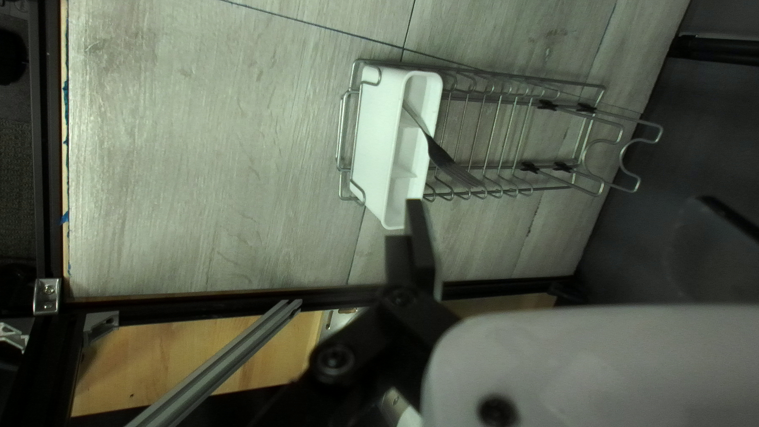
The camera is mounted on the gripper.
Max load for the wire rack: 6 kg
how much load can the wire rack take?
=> 6 kg
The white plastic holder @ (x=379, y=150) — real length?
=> About 152 millimetres.
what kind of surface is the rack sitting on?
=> Grey wood-look panels
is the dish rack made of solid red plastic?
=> No, the rack is made of silver metal wire.
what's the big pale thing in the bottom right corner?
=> It's a smooth, light-coloured rounded casing with a dark screw or hole in it, probably part of the robot or gripper.
